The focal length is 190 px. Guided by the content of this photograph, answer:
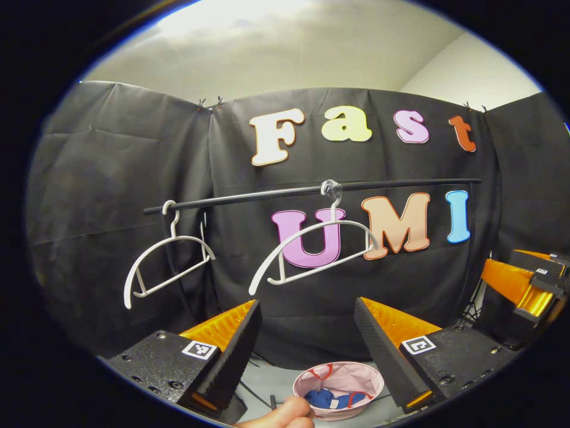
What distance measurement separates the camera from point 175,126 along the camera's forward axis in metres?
0.78

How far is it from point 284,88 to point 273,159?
62.7 centimetres

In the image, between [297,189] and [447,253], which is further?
[447,253]

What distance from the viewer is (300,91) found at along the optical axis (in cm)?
89.0

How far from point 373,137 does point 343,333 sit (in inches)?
41.70

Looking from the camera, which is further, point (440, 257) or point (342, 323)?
point (342, 323)

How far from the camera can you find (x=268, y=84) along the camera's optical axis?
985 mm

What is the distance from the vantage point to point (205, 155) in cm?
95.5

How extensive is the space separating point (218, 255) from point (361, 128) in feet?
3.14

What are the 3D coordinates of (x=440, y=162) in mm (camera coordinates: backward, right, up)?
(-629, 711, 280)

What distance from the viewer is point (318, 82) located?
2.961 ft

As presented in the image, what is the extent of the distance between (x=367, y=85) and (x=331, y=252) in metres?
1.11

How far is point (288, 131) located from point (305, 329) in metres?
1.09

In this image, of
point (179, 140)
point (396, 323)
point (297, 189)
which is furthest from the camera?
point (179, 140)

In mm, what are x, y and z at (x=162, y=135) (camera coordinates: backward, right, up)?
(-700, -597, 424)

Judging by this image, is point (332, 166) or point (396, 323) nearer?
point (396, 323)

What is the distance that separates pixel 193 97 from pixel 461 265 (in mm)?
2000

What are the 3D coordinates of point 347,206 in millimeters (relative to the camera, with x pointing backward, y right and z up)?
(-733, 251, 35)

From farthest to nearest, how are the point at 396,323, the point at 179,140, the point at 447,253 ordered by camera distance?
the point at 179,140 > the point at 447,253 > the point at 396,323

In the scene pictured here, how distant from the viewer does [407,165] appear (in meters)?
0.68

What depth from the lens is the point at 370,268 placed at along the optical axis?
2.314ft

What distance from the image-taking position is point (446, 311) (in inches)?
20.68

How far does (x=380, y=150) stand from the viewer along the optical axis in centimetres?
71.6
